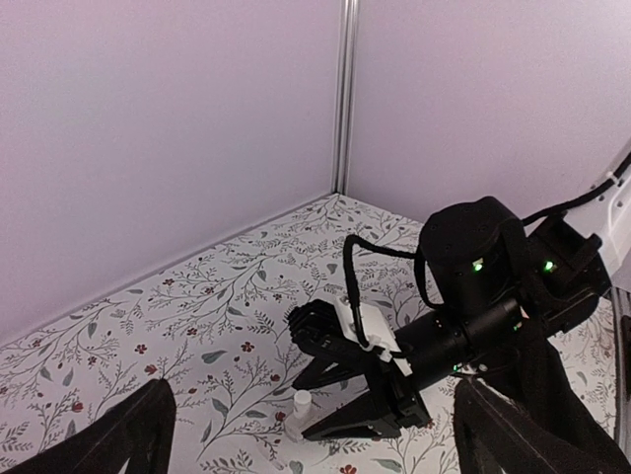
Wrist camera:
Q1. which one closer to camera, the surface at (313, 336) or the surface at (399, 462)? Reply in plain English.
A1. Between the surface at (313, 336) and the surface at (399, 462), the one closer to the camera is the surface at (313, 336).

Q2. Depth reading at the surface at (438, 201)? Reply in plain English.
A2. The distance between the lens and the surface at (438, 201) is 0.748 m.

Q3. Is the surface at (287, 342) or the surface at (538, 76) the nearer one? Reply in plain English.
A3. When the surface at (287, 342) and the surface at (538, 76) are compared by distance to the camera, the closer is the surface at (287, 342).

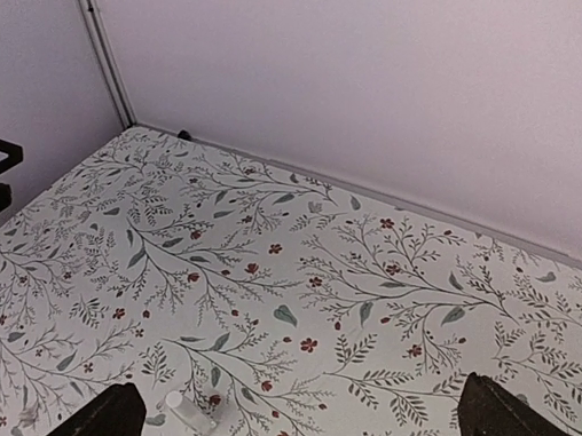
Q4. Depth reading at the surface at (543, 224)? Reply in plain English.
A4. The distance between the lens and the surface at (543, 224) is 0.421 m.

Q5. Is the surface at (117, 164) or the surface at (458, 85) the nearer one? Reply in plain English.
A5. When the surface at (117, 164) and the surface at (458, 85) are compared by distance to the camera, the closer is the surface at (458, 85).

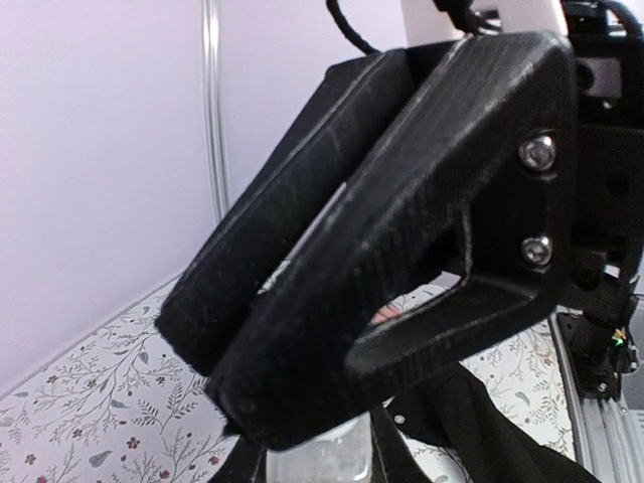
Q6. Depth reading at the surface at (94, 364)? Reply in plain English.
A6. The distance between the lens and the surface at (94, 364) is 0.412 m.

Q7. Is the surface at (104, 15) or the surface at (73, 417) the nearer one? Reply in plain English.
A7. When the surface at (104, 15) and the surface at (73, 417) are compared by distance to the camera, the closer is the surface at (73, 417).

